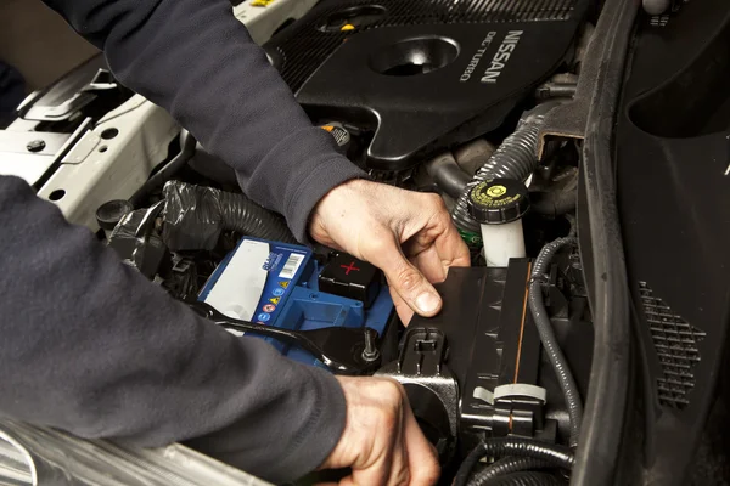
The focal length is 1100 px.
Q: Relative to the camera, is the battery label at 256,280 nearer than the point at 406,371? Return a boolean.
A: False
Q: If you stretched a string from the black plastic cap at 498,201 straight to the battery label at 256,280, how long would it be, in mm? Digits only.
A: 290
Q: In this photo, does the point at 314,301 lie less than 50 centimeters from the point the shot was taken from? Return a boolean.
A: False
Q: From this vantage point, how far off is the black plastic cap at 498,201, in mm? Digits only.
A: 1084
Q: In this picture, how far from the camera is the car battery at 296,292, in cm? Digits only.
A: 120.7
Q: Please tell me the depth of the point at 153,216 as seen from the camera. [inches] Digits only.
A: 48.1
